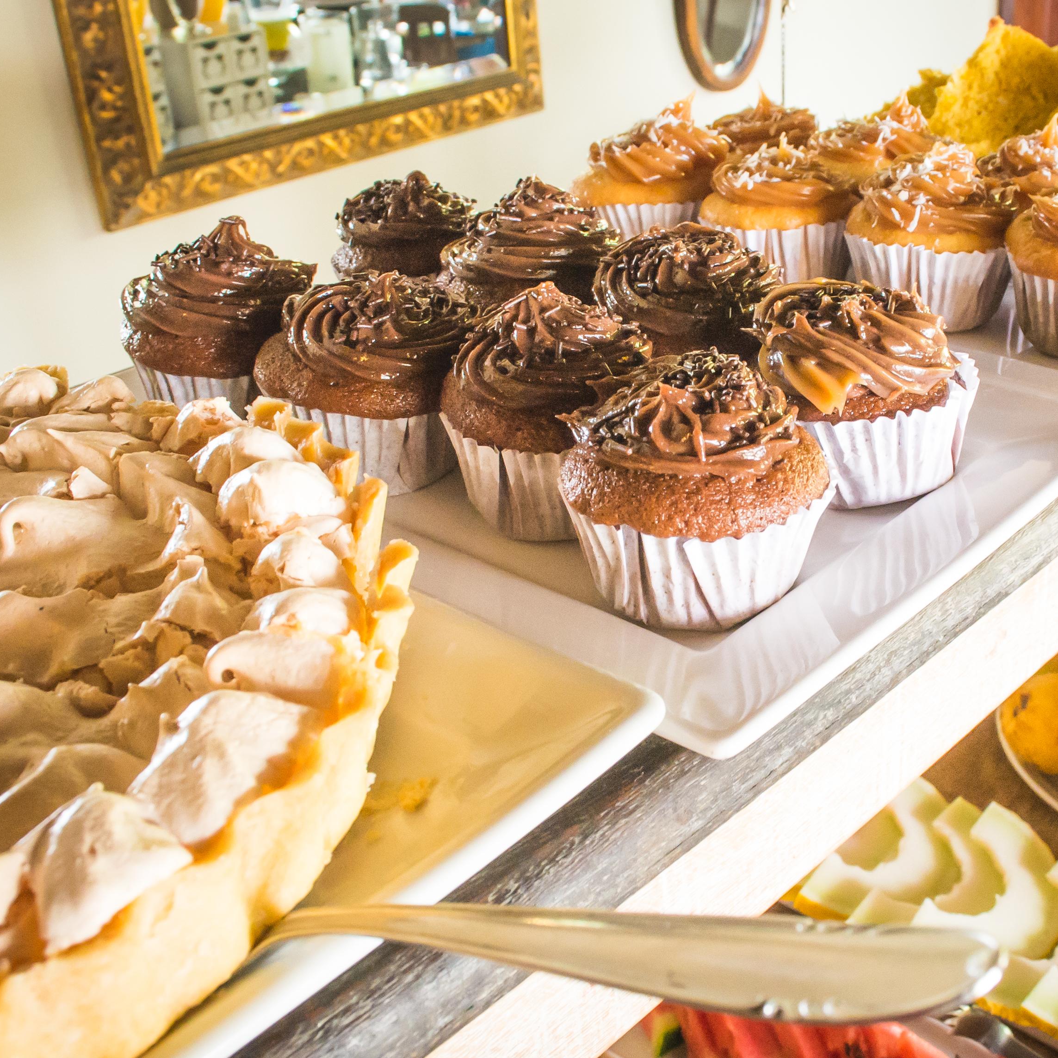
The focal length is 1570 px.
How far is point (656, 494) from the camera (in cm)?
42.5
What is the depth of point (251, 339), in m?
0.525
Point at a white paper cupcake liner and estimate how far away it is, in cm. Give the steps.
Position in the image: (698, 572)
Edges: (593, 578), (802, 561)
Span in the image = √((802 − 593)² + (578 − 561)²) = 210 px
Real span ≈ 5.7 cm
Distance = focal length × real span / span in the image = 1570 × 5.7 / 210 = 42.6 cm
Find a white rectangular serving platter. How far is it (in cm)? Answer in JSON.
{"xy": [792, 627], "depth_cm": 40.5}
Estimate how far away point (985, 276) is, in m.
0.600
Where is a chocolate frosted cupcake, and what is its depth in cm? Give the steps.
Position in the image: (693, 492)
Edges: (689, 627), (699, 351)
Span in the image = √((699 − 689)² + (627 − 351)²) = 276 px
Real span ≈ 7.5 cm
Distance = focal length × real span / span in the image = 1570 × 7.5 / 276 = 42.7 cm
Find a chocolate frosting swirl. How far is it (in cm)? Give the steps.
Position in the image: (693, 420)
Edges: (565, 420), (795, 417)
Span in the image = √((795 − 565)² + (420 − 417)²) = 230 px
Real span ≈ 6.3 cm
Distance = focal length × real span / span in the image = 1570 × 6.3 / 230 = 43.0 cm
